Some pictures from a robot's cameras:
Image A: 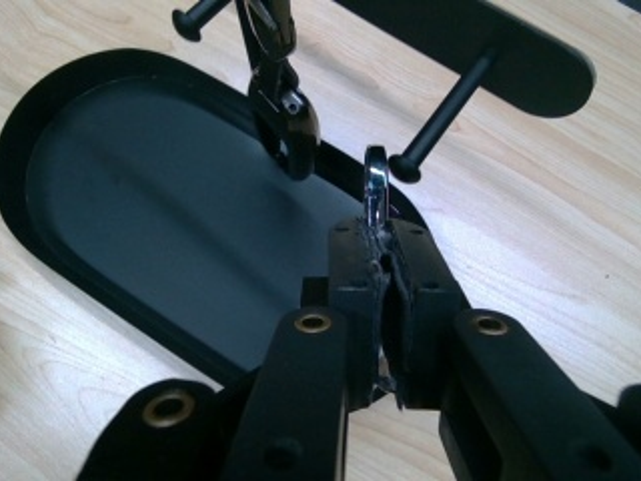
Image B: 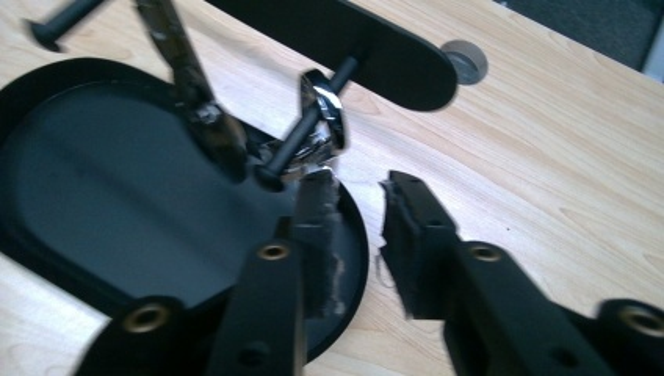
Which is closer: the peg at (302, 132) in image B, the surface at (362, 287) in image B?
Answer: The peg at (302, 132) in image B
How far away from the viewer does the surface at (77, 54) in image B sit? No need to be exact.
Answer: Approx. 287 millimetres
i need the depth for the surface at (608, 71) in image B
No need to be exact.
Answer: Approx. 331 millimetres
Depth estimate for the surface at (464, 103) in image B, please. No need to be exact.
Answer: Approx. 307 millimetres
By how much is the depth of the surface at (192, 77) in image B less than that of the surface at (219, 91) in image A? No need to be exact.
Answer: 171 millimetres
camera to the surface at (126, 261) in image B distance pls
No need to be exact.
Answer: Approx. 245 millimetres
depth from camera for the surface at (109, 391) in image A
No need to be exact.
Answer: Approx. 269 millimetres
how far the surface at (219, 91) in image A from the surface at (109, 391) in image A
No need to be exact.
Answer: Approx. 207 millimetres
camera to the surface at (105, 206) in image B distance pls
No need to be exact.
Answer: Approx. 254 millimetres
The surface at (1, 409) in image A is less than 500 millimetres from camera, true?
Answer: Yes
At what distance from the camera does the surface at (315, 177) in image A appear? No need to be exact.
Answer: Approx. 299 millimetres
